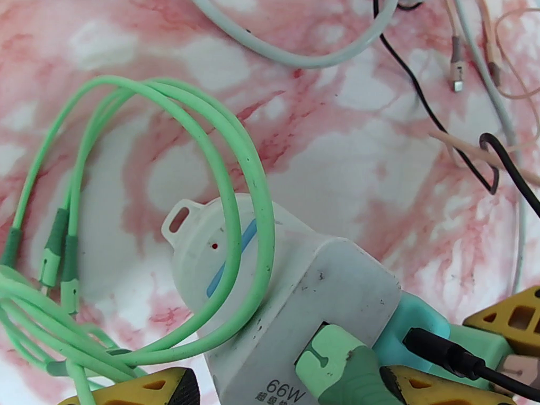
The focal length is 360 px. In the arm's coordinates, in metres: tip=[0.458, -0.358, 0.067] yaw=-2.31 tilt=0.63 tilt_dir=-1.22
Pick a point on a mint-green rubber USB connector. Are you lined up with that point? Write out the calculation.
Mint-green rubber USB connector: pixel (337, 367)
Spot straight below the gripper: (265, 372)
Offset right in the picture: about 0.005 m
Offset up in the picture: about 0.011 m
Picture right, in the arm's axes = (cos(yaw), sin(yaw)) = (cos(-2.31), sin(-2.31)) = (-0.674, -0.739)
Picture up, in the arm's axes = (-sin(yaw), cos(yaw)) = (0.739, -0.674)
Move = offset right * picture right + offset up * picture up = 0.005 * (-0.674, -0.739) + 0.011 * (0.739, -0.674) = (0.005, -0.011) m
Goal = tip + move = (0.458, -0.358) + (0.005, -0.011) = (0.463, -0.369) m
Distance to move = sqrt(0.005^2 + (-0.011)^2) = 0.012 m
Lined up (within 0.02 m)? 0.012 < 0.02, so yes
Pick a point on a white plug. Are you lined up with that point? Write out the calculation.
White plug: pixel (323, 280)
Spot straight below the gripper: (265, 372)
Offset right in the picture: about 0.007 m
Offset up in the picture: about 0.028 m
Picture right, in the arm's axes = (cos(yaw), sin(yaw)) = (cos(-2.31), sin(-2.31)) = (-0.674, -0.739)
Picture up, in the arm's axes = (-sin(yaw), cos(yaw)) = (0.739, -0.674)
Move = offset right * picture right + offset up * picture up = 0.007 * (-0.674, -0.739) + 0.028 * (0.739, -0.674) = (0.016, -0.024) m
Goal = tip + move = (0.458, -0.358) + (0.016, -0.024) = (0.474, -0.382) m
Distance to move = sqrt(0.016^2 + (-0.024)^2) = 0.029 m
Lined up (within 0.02 m)? 0.029 >= 0.02, so no
